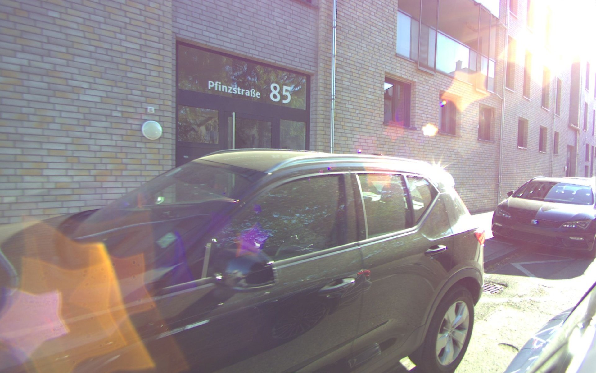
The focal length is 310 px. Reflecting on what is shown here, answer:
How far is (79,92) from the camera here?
13.4 feet

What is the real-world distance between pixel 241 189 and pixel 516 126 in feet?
48.8

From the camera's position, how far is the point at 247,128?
9.53m

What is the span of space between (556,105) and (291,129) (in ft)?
55.9

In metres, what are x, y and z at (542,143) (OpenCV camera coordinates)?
(12.44, -1.91, 15.44)

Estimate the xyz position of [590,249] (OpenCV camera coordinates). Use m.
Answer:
(5.71, 1.22, 5.93)

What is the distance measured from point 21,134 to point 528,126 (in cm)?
1749

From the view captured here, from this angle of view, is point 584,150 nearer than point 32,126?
No

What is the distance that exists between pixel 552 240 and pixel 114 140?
7939mm

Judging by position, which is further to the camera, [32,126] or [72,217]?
[32,126]

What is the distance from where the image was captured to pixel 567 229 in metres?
5.82

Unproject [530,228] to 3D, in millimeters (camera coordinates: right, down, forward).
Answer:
(4733, 876, 6172)

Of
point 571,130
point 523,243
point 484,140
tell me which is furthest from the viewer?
point 571,130

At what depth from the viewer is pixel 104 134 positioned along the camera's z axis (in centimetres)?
428

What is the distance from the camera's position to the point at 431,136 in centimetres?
907

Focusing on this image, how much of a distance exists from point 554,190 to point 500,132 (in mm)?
4063

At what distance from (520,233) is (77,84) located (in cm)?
821

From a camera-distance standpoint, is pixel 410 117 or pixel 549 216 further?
pixel 410 117

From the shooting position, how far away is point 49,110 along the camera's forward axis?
3913mm

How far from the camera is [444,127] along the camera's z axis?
9961 mm

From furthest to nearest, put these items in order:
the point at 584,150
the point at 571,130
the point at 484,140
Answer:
the point at 584,150 → the point at 571,130 → the point at 484,140

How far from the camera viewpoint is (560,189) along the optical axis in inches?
331

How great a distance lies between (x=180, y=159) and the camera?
5146mm
